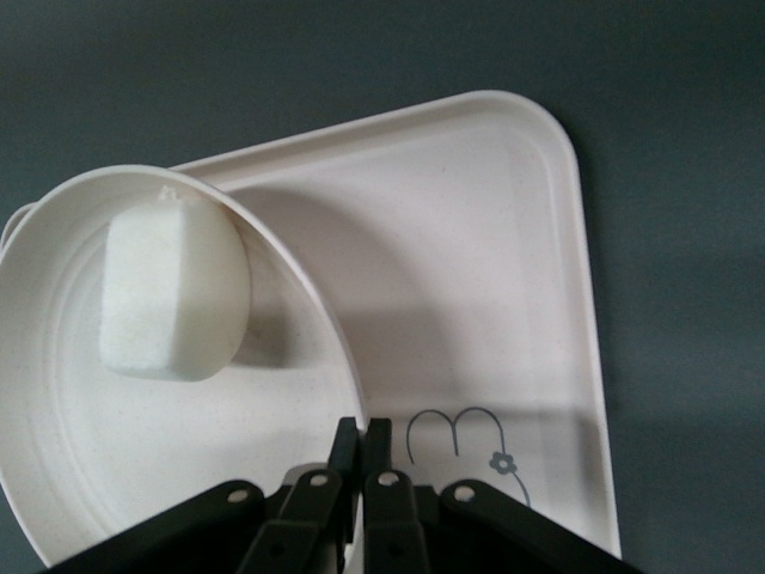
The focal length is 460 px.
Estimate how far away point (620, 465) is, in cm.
17.8
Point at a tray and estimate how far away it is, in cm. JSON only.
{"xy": [478, 300], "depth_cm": 18.5}
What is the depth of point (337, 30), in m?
0.20
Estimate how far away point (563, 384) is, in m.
0.18
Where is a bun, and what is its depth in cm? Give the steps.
Pixel: (175, 287)
Edge pixels: (169, 380), (184, 195)
Span in the image = sqrt((184 - 169)^2 + (380 - 195)^2) = 186 px
Actual span: about 5.9 cm
Distance = focal length * actual span / span in the image = 460 * 5.9 / 186 = 14.6 cm
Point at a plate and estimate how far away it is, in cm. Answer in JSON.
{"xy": [72, 480], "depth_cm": 20.9}
